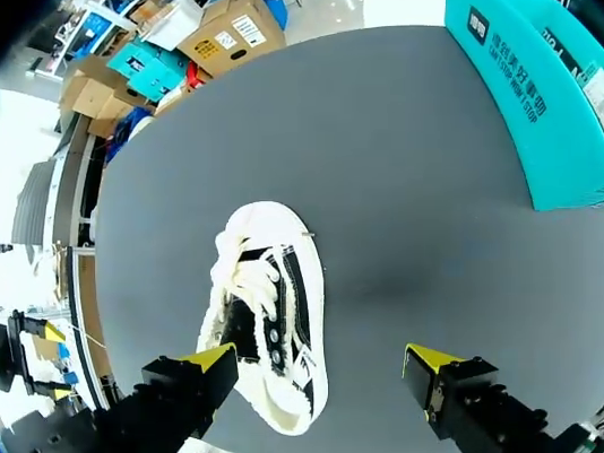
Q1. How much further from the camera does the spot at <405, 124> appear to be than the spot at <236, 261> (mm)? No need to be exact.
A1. 45

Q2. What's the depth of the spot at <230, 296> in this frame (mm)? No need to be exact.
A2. 202

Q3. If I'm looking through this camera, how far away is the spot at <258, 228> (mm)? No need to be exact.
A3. 223

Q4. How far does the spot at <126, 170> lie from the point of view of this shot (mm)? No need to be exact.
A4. 466

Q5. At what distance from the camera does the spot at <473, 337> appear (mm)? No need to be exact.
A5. 180

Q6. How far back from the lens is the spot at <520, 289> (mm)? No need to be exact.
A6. 167

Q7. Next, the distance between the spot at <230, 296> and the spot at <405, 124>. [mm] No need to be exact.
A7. 264

